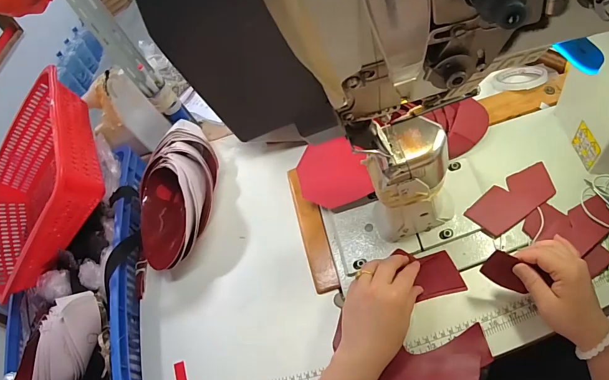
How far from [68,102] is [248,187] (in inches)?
15.58

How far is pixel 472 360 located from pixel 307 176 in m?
0.318

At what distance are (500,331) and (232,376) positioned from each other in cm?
34.2

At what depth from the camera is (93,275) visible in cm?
59.0

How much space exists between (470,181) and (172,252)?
445 mm

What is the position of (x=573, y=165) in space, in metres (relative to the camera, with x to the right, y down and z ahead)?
(0.356, -0.038, 0.419)

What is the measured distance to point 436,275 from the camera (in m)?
0.428

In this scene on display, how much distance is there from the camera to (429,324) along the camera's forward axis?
1.335ft

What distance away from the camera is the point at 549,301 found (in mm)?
300

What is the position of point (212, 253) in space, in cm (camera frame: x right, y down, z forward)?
(-14.6, 9.7, 58.1)

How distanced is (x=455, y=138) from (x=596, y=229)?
218 mm

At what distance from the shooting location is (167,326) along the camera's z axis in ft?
1.757

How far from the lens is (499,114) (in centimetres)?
48.8

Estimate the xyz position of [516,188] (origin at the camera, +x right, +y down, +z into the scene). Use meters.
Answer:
(0.269, -0.005, 0.437)

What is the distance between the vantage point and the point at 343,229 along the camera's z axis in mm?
493

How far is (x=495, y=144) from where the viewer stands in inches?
18.47

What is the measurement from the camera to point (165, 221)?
2.097 ft
